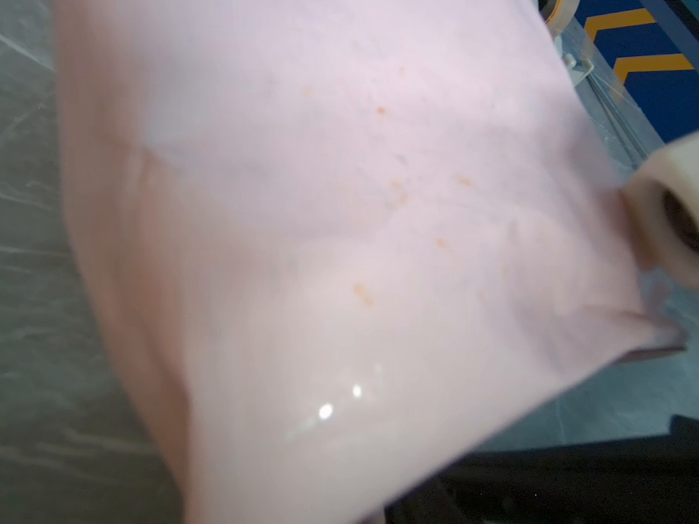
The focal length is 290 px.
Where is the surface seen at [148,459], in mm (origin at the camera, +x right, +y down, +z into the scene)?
(-59, 55, 84)

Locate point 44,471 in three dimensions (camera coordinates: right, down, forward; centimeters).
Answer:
(-8.1, 5.2, 7.3)

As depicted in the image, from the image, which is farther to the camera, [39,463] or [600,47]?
[600,47]

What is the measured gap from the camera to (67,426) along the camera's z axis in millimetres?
78

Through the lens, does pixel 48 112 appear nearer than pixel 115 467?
No

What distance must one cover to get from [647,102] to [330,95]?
2.116 feet

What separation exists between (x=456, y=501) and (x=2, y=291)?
14.5 cm

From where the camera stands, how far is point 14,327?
0.079m

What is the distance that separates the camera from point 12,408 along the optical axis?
74 mm

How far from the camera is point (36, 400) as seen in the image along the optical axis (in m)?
0.076

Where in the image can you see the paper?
(329,227)

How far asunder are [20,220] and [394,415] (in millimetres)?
125

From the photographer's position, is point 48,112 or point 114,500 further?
point 48,112

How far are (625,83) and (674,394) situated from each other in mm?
483

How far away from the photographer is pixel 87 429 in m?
0.080

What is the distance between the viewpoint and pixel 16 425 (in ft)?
0.241

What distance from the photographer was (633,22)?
1.525 ft

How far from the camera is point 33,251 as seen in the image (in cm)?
8.6
